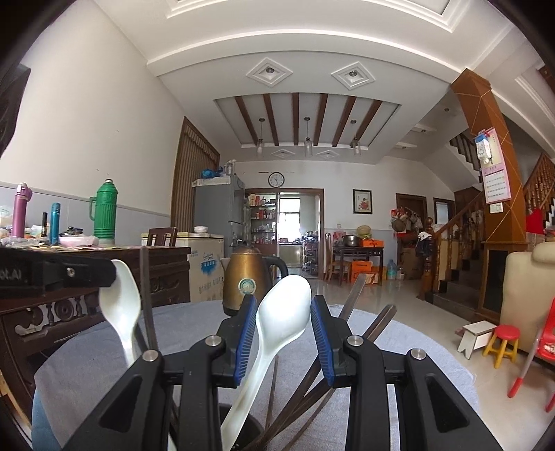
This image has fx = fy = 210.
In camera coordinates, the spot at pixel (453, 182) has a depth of 4.1 meters.
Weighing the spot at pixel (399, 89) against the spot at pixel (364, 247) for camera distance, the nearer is the spot at pixel (399, 89).
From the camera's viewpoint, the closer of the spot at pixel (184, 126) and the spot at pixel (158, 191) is the spot at pixel (158, 191).
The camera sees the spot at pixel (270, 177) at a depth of 4.8 meters.
